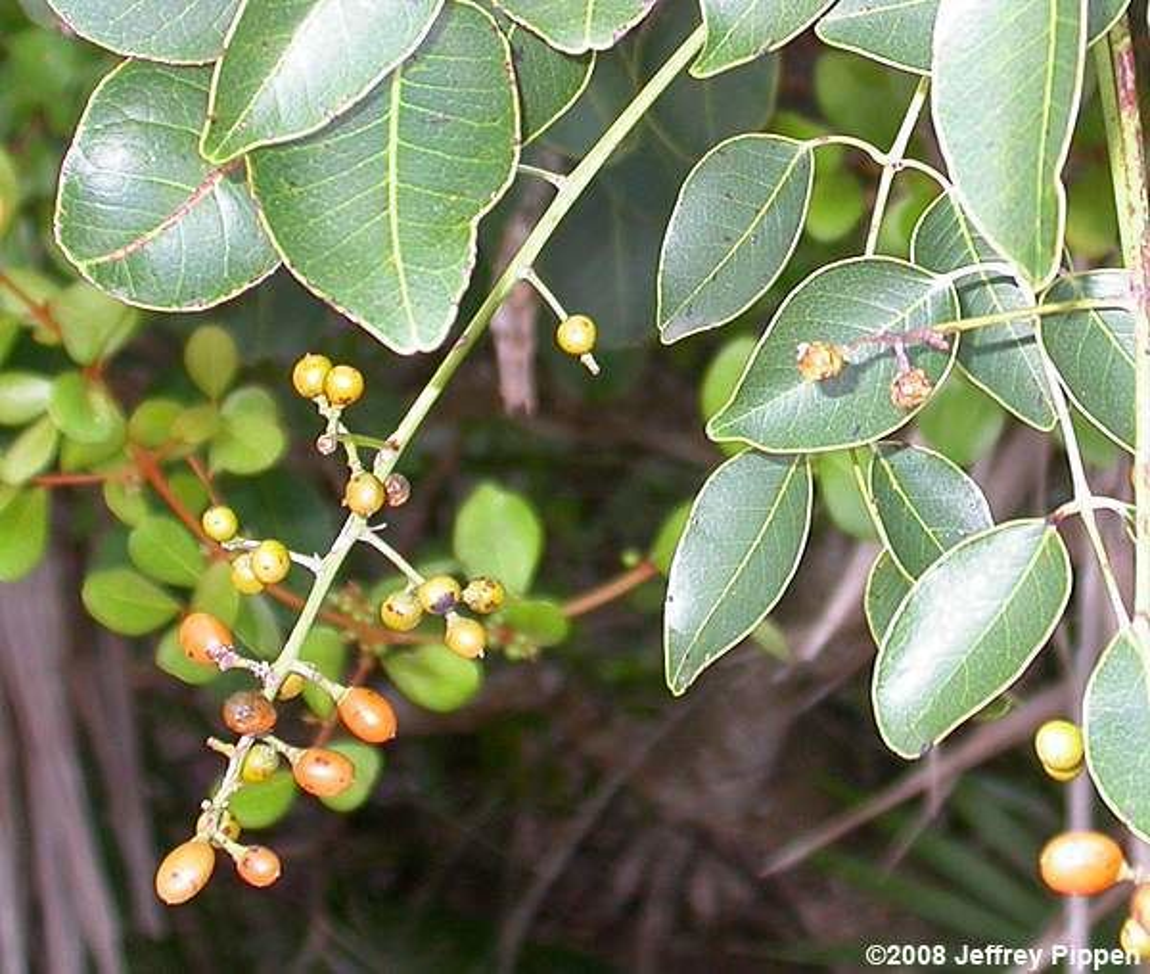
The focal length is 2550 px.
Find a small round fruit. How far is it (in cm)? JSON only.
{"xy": [1081, 863], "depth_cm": 39.9}
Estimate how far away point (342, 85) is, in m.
0.394
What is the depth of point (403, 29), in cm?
39.5
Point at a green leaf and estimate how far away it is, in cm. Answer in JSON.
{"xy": [867, 371], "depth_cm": 43.1}
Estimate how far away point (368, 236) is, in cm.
40.5
